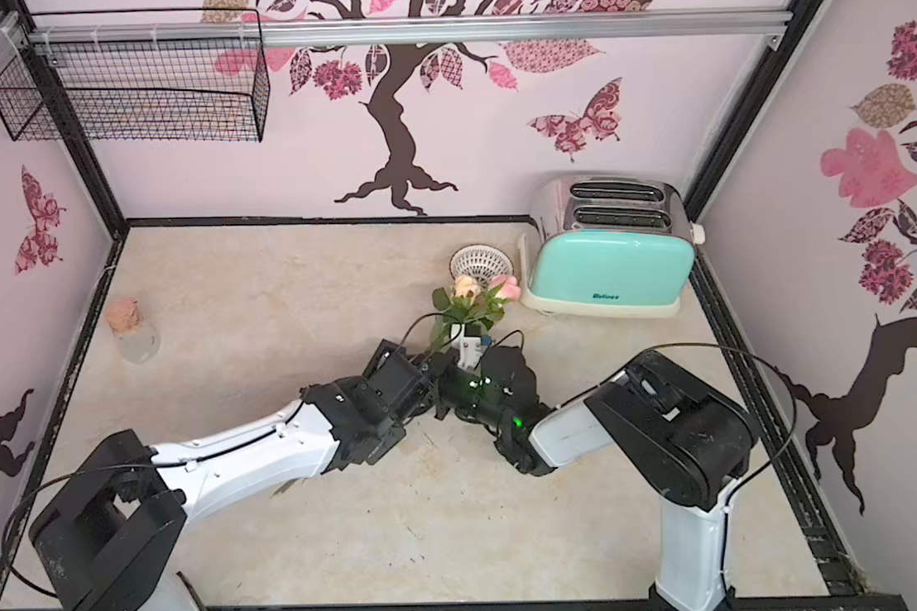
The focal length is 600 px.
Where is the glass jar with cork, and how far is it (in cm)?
(137, 341), 99.1 cm
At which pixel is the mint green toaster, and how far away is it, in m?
(605, 258), 0.998 m
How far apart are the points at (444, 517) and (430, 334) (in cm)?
26.4
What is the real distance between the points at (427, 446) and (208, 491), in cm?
51.0
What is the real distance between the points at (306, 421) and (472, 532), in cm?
40.2
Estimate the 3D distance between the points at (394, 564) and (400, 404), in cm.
28.6
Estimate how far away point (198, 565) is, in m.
0.82
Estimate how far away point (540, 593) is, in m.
0.80
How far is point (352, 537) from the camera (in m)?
0.84
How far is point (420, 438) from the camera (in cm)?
93.8
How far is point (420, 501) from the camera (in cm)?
87.6
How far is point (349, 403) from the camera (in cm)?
62.7
